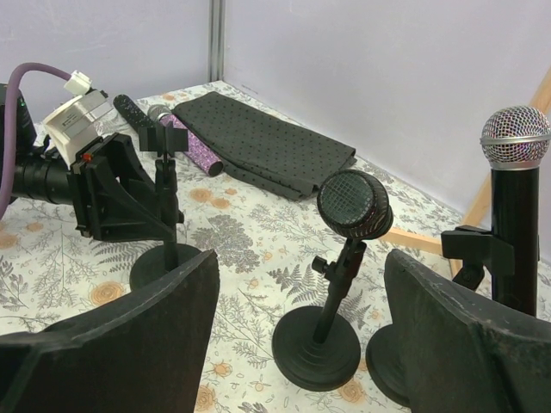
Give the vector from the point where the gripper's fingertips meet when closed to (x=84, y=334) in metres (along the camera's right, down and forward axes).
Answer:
(-0.045, 0.003, -0.079)

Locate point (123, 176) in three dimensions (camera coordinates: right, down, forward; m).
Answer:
(-0.173, -0.034, 0.440)

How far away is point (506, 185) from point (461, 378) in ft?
0.865

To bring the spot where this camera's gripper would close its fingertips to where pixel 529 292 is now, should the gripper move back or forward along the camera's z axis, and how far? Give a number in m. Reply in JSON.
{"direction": "forward", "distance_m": 0.145}

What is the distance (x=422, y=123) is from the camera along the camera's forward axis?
742 mm

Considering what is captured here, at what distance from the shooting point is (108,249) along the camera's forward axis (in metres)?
0.554

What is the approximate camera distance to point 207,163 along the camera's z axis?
2.296 ft

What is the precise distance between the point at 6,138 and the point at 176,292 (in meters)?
0.363

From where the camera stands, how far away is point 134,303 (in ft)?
0.303

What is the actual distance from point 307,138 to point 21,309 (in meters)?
0.604

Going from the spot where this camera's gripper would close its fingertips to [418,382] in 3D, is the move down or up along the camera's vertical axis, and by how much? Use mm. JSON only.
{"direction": "down", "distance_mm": 30}

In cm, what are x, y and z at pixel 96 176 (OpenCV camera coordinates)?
(-17.6, -2.9, 38.2)

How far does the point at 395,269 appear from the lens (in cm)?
12.8

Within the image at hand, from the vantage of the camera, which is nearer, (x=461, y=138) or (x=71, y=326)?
(x=71, y=326)

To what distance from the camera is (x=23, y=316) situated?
1.512 ft

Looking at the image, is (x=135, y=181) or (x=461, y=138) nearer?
(x=135, y=181)

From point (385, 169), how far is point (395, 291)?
746 mm

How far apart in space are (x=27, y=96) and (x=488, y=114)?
0.894 m

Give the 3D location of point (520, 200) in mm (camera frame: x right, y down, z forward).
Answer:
(197, -5, 283)

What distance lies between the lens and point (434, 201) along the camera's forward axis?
756 millimetres

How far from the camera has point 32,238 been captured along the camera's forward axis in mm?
552

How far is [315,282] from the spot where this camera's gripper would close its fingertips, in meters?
0.420

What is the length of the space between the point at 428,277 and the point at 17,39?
0.875m

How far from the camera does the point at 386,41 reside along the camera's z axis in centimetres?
72.4

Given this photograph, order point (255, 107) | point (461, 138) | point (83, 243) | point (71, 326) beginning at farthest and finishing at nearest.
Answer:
point (255, 107) → point (461, 138) → point (83, 243) → point (71, 326)

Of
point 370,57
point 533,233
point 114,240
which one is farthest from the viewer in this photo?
point 370,57

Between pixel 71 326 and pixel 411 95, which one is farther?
pixel 411 95
